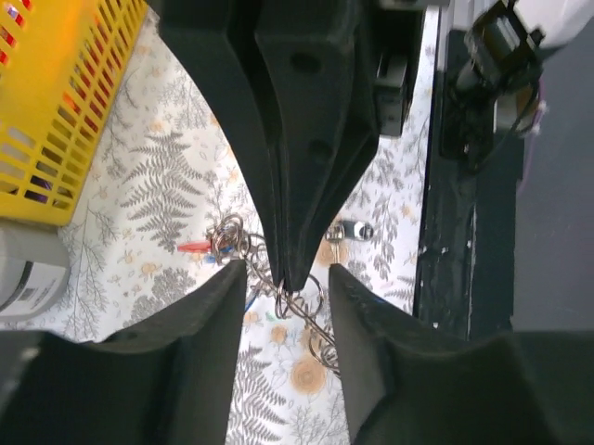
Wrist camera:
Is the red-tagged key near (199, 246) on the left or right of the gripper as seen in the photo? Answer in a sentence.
Compared with the jaws, the red-tagged key near (199, 246) is off to the left.
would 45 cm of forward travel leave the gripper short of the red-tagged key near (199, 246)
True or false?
False
